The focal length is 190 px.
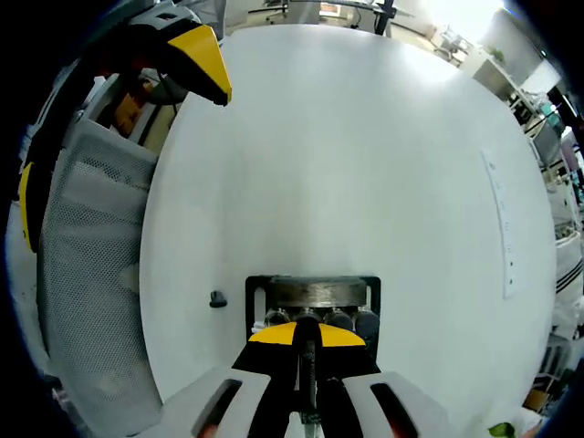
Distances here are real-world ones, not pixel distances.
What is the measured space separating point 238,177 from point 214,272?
10.8cm

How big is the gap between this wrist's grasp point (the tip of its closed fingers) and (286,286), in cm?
3.3

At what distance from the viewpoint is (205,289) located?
0.599ft

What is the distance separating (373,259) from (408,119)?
9.07 inches

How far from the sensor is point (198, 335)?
17.2 cm

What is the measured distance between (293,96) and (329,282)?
10.13 inches

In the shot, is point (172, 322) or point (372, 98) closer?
point (172, 322)

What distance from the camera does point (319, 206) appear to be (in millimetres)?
202

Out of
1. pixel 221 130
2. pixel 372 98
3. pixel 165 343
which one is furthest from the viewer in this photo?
pixel 372 98

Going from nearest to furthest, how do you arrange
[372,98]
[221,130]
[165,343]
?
[165,343], [221,130], [372,98]

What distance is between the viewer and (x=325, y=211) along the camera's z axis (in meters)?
0.202

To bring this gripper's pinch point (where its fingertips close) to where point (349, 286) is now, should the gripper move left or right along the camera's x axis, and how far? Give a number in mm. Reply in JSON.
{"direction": "right", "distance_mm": 33}

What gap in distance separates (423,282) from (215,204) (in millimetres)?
256

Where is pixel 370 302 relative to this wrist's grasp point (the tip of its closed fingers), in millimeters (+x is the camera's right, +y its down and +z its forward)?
(67, 10, 56)

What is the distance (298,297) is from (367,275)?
8.5cm

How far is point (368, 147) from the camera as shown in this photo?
219mm

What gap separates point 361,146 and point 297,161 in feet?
0.278

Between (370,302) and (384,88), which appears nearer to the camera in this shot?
(370,302)

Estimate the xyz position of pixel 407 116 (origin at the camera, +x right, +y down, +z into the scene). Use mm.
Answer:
(170, -187, 236)

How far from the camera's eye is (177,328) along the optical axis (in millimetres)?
172

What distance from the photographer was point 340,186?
0.680 feet

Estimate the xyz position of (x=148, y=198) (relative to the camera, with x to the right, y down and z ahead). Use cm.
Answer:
(-20.9, -4.7, 20.0)

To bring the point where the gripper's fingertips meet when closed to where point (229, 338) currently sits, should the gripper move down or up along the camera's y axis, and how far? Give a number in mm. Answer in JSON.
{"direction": "down", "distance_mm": 50}

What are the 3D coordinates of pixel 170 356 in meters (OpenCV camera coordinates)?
(-0.165, 0.155, 0.164)

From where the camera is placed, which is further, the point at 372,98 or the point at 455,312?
the point at 372,98

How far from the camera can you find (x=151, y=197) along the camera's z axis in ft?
0.657

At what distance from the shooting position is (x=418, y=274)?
0.191 metres
